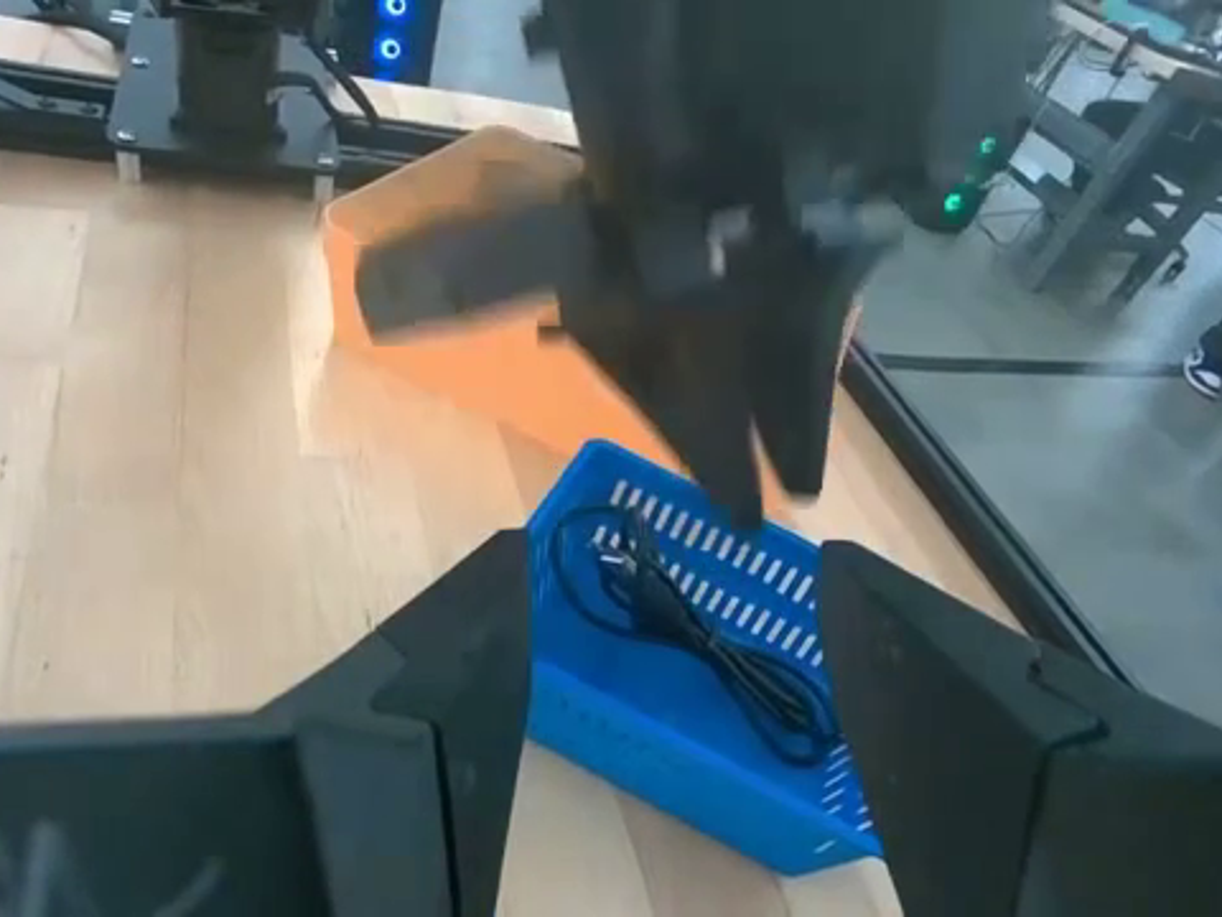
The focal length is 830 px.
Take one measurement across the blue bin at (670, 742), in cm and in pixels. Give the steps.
True size ≈ 11.5 cm
Edge pixels: (644, 798), (787, 531)
Apparent size = sqrt((787 - 644)^2 + (798 - 531)^2) = 303 px
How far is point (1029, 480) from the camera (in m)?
2.089
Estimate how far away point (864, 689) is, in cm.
9.2
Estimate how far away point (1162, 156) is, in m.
2.767
